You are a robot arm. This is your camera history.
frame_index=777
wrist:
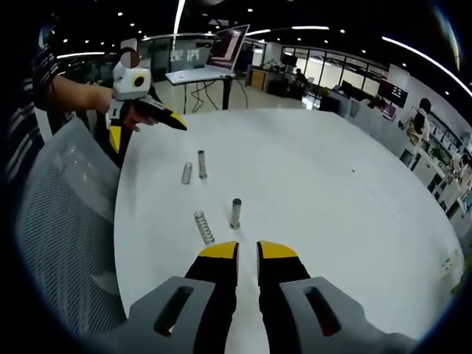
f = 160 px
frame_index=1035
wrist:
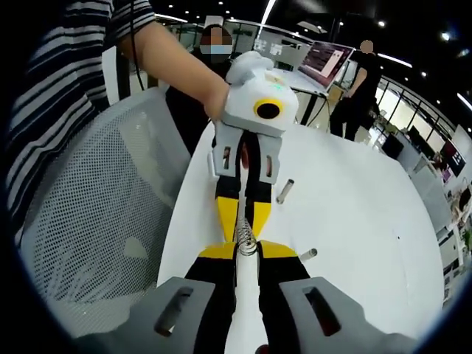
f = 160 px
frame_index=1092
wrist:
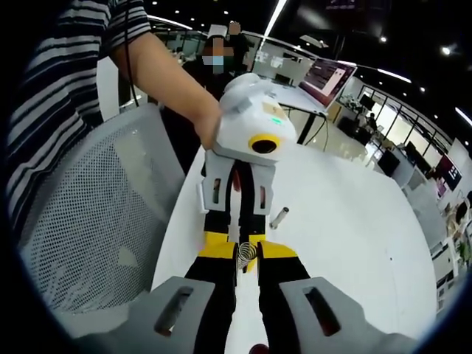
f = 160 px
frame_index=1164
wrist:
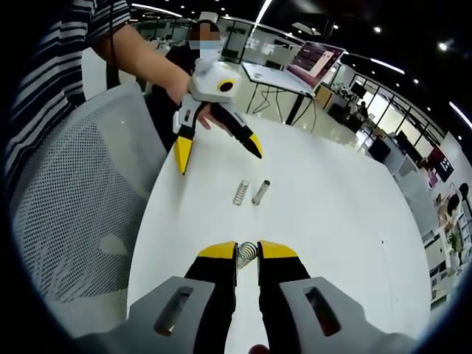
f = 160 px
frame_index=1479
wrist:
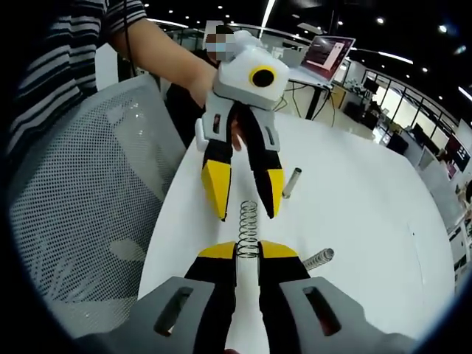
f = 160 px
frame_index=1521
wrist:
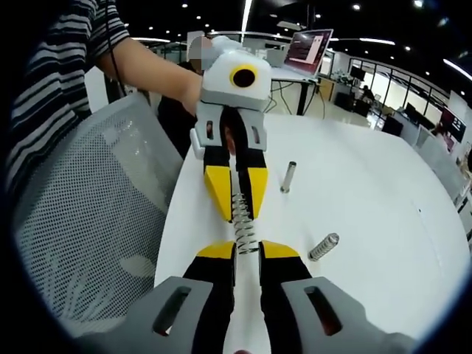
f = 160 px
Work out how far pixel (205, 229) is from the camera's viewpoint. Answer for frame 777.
Pixel (205, 229) sits about 21.5 centimetres away.
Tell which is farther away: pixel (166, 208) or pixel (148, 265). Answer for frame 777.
That's pixel (166, 208).
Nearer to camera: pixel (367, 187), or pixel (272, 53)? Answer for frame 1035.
The nearer one is pixel (367, 187).
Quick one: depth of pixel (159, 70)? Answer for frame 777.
I'd say 371.4 centimetres.
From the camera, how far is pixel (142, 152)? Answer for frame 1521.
It's about 21.6 centimetres away.
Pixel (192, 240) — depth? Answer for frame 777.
The camera is 20.0 centimetres from pixel (192, 240).
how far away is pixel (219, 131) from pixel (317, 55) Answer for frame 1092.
Around 575.2 centimetres.
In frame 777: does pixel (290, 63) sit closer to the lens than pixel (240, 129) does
no
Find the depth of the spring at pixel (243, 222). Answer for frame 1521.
12.6 centimetres.
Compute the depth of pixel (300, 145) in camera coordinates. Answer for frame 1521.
It's about 37.7 centimetres away.
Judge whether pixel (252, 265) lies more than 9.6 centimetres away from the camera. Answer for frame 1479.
yes
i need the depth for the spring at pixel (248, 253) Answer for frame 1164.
The depth is 11.8 centimetres.
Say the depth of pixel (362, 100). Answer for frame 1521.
Roughly 325.2 centimetres from the viewpoint.
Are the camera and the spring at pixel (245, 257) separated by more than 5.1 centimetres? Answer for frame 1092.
yes
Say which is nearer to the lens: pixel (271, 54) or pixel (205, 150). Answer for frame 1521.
Pixel (205, 150) is closest.
